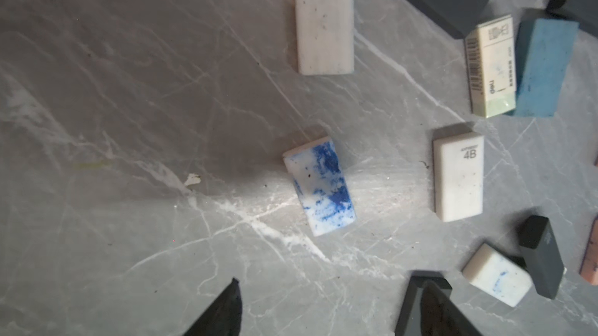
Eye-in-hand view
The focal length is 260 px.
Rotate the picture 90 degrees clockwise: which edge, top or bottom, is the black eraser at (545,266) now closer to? Bottom
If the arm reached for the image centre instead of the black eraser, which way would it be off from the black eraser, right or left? Left
